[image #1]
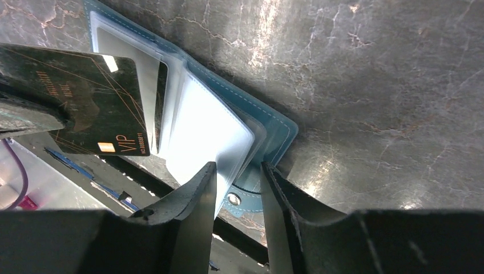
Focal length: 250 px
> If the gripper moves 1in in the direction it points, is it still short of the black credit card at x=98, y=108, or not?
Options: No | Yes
No
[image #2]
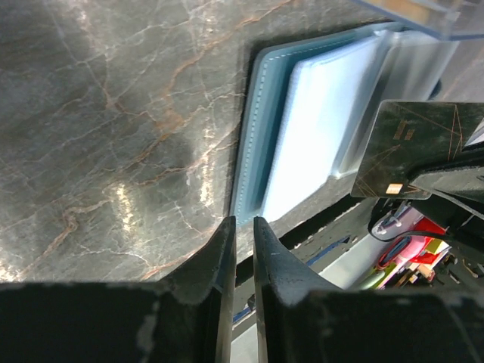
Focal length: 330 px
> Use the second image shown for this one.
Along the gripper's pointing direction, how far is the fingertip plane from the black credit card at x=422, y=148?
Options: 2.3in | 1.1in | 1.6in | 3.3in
2.3in
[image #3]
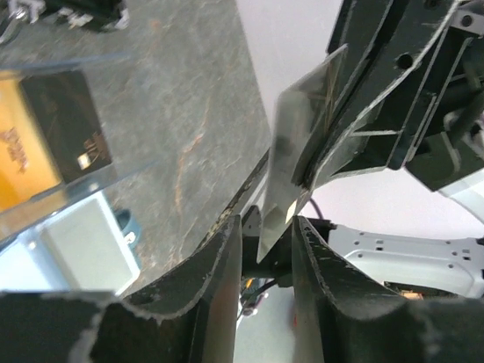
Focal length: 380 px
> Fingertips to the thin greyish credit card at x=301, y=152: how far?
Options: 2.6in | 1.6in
1.6in
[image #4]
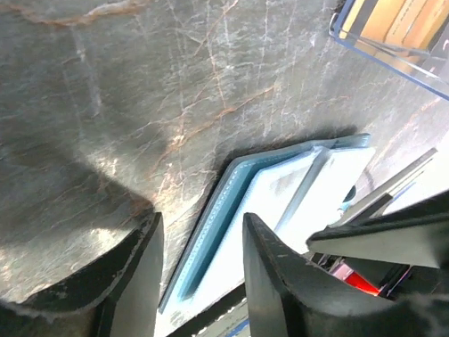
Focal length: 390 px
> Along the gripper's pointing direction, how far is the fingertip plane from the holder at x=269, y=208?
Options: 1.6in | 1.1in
1.6in
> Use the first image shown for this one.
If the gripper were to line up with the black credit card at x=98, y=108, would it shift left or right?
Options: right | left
left
